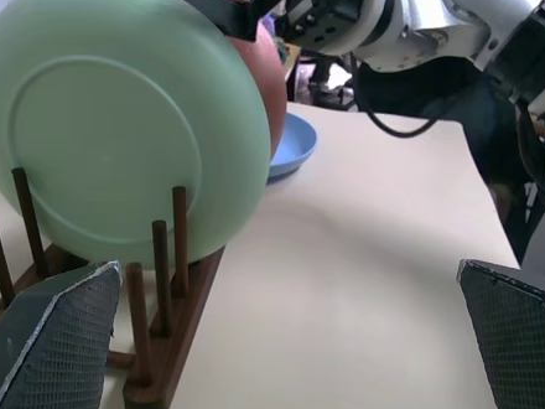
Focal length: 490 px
Please give distance of the spot at pixel column 419, row 39 from the spot at pixel column 524, row 34. Measure in centimeters. The estimated distance from the spot at pixel column 524, row 34 to the spot at pixel column 419, row 39 is 6.3 centimeters.
How far does the spot at pixel column 279, row 325 lie from the point of view of this shot (centimeters)? From where the picture was taken, the spot at pixel column 279, row 325 is about 31.6 centimeters away.
Based on this photo, what's the distance between the spot at pixel column 447, row 20 and the spot at pixel column 253, row 134 (centimeters)? From the spot at pixel column 447, row 20 to the spot at pixel column 253, row 134 it is 16.1 centimeters.
Say the depth of the spot at pixel column 419, row 39. Measure in centimeters. The spot at pixel column 419, row 39 lies at roughly 34.1 centimeters from the camera.
What depth would a depth sensor at the camera report for the spot at pixel column 253, row 134 (centimeters)? From the viewpoint of this photo, the spot at pixel column 253, row 134 is 27.3 centimeters away.
